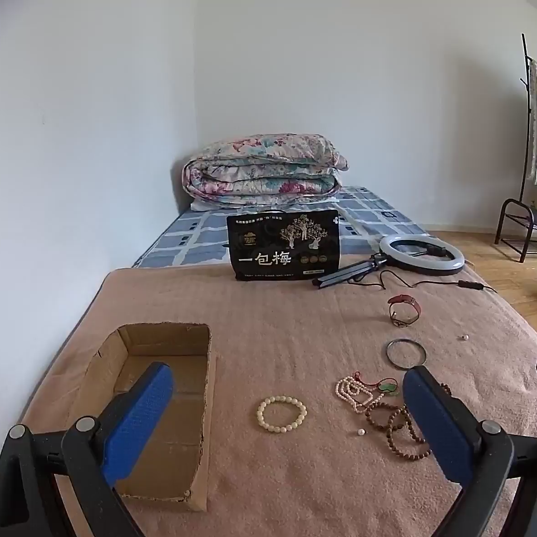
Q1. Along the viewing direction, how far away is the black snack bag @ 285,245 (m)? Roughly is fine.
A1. It's about 0.59 m away.

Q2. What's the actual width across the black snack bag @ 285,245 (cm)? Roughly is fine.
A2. roughly 15 cm

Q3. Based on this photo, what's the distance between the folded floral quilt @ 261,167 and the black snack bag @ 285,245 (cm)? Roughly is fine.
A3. I get 72 cm.

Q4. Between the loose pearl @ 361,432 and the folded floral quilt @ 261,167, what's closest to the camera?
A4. The loose pearl is the nearer one.

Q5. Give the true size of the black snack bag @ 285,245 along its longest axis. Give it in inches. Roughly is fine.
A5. 9 in or so.

